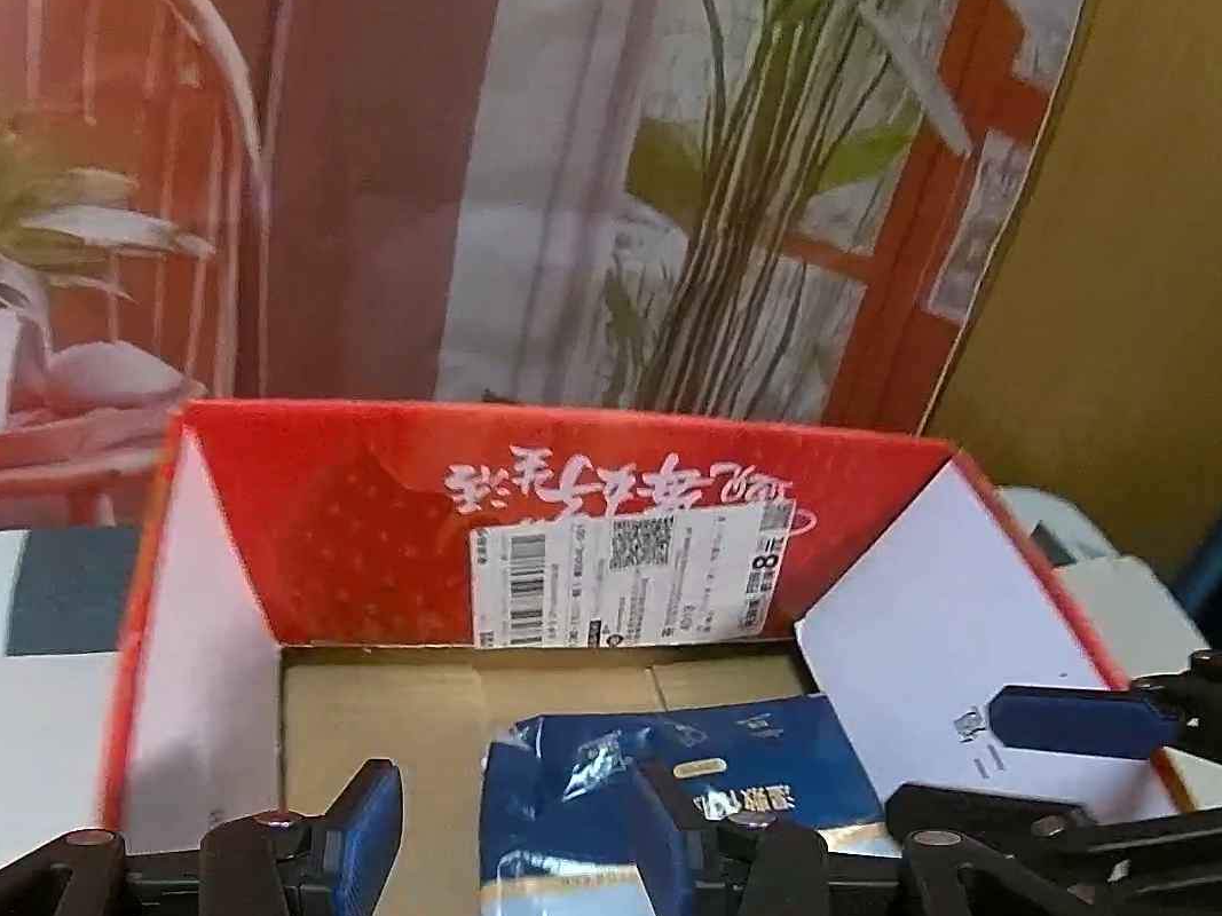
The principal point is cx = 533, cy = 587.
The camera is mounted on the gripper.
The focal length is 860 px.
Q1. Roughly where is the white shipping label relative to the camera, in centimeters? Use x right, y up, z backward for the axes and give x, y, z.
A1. (4.8, -0.1, -33.9)

